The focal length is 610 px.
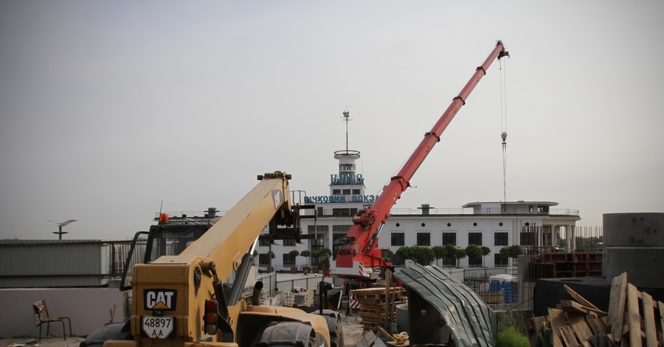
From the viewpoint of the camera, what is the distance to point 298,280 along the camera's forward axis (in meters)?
33.1

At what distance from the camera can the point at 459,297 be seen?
1434 cm

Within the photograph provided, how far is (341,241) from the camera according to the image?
28062 millimetres

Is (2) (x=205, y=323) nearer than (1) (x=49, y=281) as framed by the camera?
Yes

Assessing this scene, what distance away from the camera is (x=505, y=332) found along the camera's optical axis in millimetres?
13914

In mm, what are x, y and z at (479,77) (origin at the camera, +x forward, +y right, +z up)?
(33531, 8145, 5287)

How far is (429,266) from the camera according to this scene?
1691 centimetres

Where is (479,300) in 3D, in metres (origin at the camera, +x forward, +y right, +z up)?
(15.00, 3.66, -3.13)

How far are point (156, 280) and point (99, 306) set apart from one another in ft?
46.8

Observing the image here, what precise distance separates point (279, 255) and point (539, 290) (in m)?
55.0

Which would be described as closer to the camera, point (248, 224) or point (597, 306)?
point (248, 224)

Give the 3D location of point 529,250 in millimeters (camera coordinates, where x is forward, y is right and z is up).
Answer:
(19984, 6509, -2543)

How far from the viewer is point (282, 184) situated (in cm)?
1080

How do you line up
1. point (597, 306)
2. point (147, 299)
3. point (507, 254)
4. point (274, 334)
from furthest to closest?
1. point (507, 254)
2. point (597, 306)
3. point (274, 334)
4. point (147, 299)

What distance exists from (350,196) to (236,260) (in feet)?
205

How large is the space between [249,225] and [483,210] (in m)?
63.8

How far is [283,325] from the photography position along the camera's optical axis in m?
8.55

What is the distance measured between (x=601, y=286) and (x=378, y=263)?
56.1 feet

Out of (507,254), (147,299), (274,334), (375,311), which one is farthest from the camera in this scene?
(507,254)

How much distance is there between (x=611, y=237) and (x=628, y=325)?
412 centimetres

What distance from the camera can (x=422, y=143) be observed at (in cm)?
2975

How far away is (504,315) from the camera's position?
618 inches

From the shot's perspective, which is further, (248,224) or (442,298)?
(442,298)
